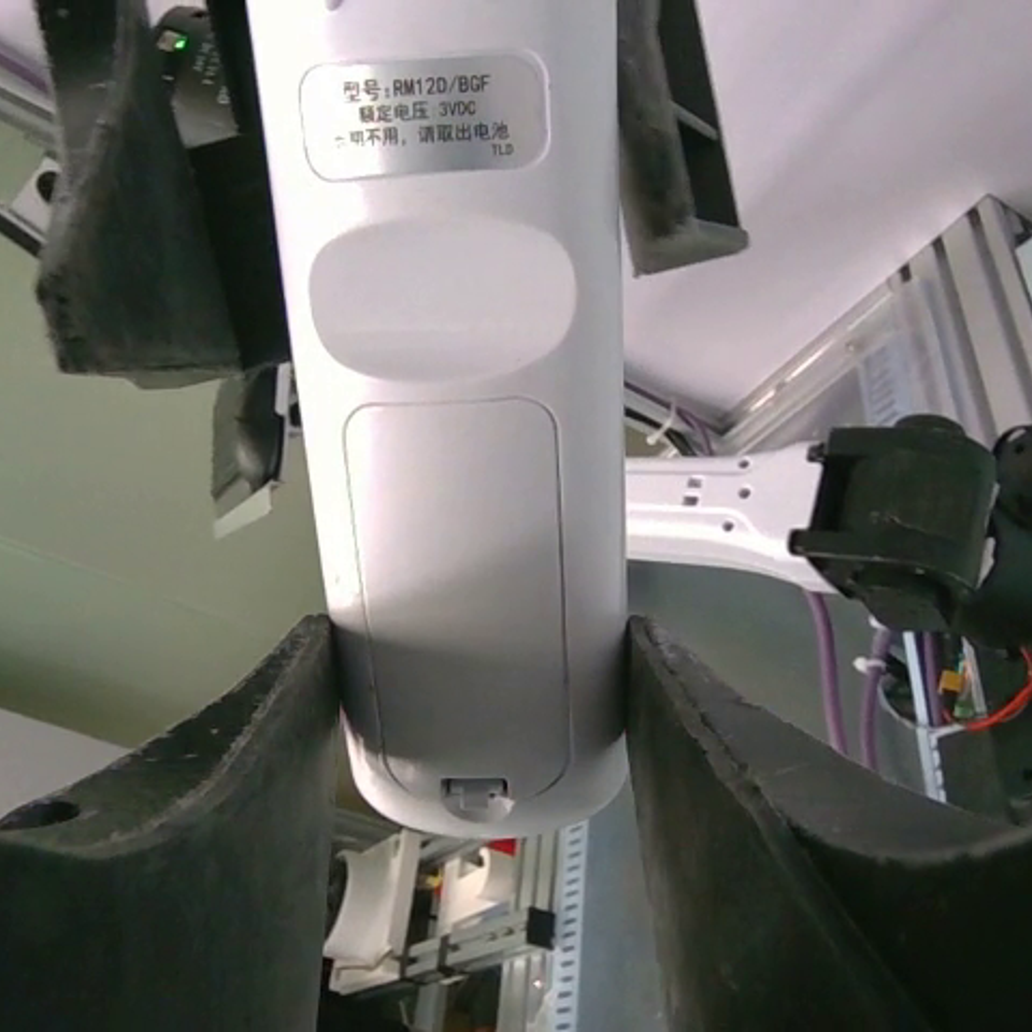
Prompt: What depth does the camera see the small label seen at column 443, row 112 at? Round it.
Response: around 11cm

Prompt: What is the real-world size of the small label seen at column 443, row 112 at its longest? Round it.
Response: around 3cm

